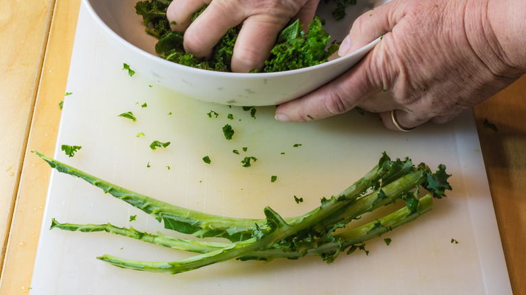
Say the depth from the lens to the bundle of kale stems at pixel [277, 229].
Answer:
41.8 cm
